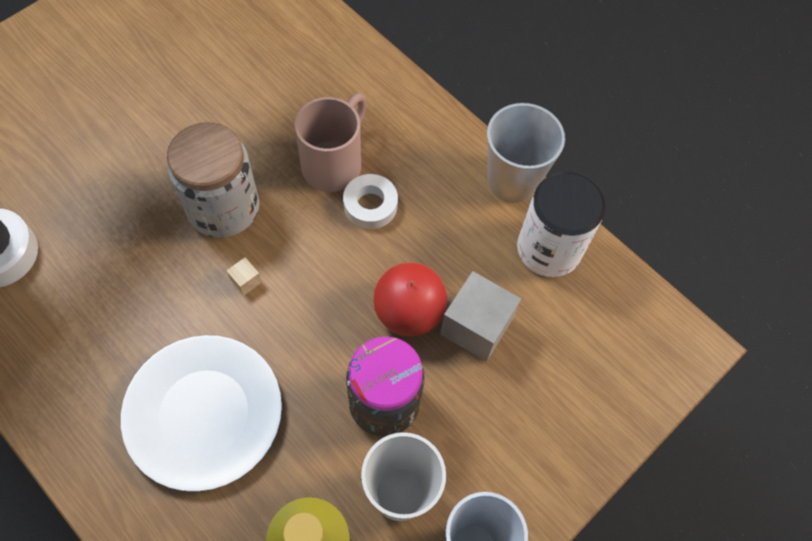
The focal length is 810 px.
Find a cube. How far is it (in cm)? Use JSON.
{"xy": [244, 276], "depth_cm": 87.3}
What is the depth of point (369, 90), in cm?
101.2
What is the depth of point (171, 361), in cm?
84.4
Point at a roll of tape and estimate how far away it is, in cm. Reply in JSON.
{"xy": [374, 188], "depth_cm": 93.8}
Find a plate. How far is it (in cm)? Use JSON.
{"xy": [200, 412], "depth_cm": 83.0}
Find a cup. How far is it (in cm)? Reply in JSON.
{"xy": [403, 476], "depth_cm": 81.0}
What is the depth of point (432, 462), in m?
0.75
